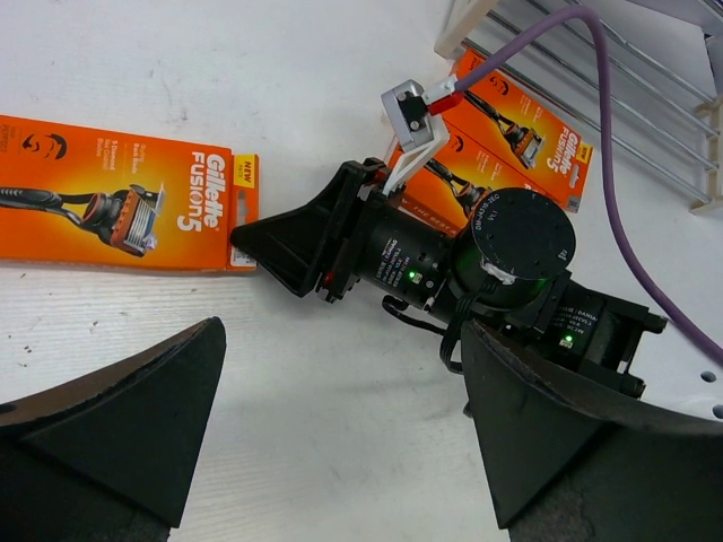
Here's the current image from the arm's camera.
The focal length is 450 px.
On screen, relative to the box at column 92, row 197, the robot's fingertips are lower.
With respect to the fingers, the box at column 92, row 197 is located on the left.
